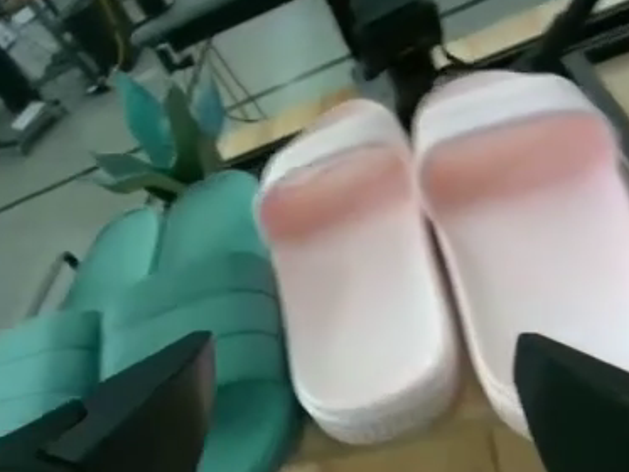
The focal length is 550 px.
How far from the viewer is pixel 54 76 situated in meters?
4.032

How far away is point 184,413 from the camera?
0.086 meters

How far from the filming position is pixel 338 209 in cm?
29.5

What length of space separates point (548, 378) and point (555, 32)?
0.587 metres

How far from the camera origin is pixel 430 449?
38.4cm

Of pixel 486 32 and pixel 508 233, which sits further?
pixel 486 32

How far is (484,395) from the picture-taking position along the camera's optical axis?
23.7cm

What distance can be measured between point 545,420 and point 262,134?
765 millimetres

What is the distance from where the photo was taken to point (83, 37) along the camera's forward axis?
3779 millimetres

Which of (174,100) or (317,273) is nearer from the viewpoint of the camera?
(317,273)

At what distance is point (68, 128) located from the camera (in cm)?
384.0

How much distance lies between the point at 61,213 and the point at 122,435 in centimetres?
320.3

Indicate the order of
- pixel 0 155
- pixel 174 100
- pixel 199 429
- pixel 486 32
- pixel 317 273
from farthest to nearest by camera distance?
1. pixel 0 155
2. pixel 486 32
3. pixel 174 100
4. pixel 317 273
5. pixel 199 429

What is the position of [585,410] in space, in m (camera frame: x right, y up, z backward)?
(0.041, -0.026, -0.081)

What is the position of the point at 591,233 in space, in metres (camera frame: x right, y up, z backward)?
(0.120, 0.001, -0.236)

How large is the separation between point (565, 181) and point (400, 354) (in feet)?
0.380

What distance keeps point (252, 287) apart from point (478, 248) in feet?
0.371

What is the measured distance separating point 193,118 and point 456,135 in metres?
0.308

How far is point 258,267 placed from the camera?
0.945ft

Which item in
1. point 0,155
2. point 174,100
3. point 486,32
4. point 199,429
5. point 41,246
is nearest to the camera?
point 199,429

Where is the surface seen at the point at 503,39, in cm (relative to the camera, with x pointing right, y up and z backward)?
(24.0, 24.9, -70.2)

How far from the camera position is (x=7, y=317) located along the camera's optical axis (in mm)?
2468

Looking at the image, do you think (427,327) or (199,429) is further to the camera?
(427,327)
